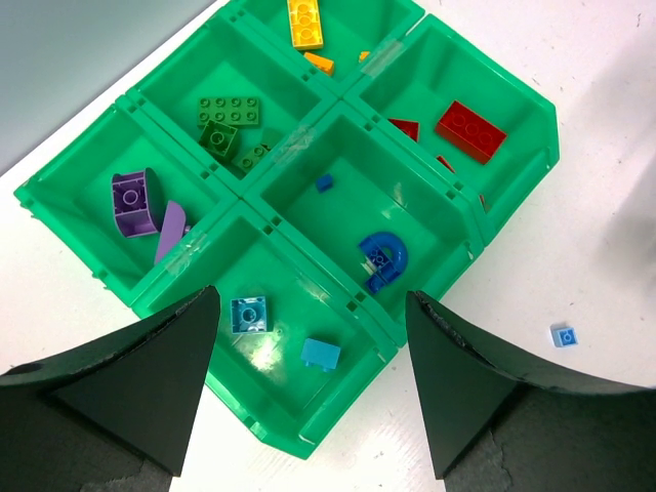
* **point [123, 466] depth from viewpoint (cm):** 8
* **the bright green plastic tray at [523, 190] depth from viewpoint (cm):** 37
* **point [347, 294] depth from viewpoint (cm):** 31
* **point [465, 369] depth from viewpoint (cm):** 9
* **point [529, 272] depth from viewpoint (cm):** 39
